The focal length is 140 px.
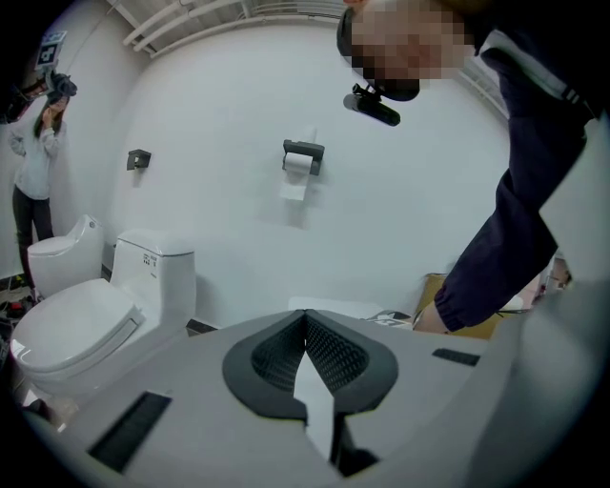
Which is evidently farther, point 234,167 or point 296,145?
point 234,167

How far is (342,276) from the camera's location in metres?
0.67

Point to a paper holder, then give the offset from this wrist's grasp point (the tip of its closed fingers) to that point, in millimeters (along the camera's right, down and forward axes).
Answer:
[302, 157], offset (-17, -377, 393)

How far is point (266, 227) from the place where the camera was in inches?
25.18

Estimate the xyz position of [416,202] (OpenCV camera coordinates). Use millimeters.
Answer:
(568, -205, 616)

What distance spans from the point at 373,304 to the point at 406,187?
59.0cm

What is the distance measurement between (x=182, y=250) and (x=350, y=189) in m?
0.74

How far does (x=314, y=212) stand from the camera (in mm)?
630

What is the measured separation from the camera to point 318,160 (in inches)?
23.32

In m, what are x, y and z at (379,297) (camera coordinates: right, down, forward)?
(0.394, 0.292, 0.681)

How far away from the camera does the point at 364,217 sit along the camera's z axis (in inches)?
24.84

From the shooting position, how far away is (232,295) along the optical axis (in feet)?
2.25

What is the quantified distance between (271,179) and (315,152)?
0.23 meters

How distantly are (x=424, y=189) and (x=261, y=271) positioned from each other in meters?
0.94

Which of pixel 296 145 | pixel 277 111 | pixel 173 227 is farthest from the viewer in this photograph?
pixel 173 227

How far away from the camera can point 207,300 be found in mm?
692

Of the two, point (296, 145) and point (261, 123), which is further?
point (261, 123)

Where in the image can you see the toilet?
(85, 319)

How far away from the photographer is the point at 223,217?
635mm
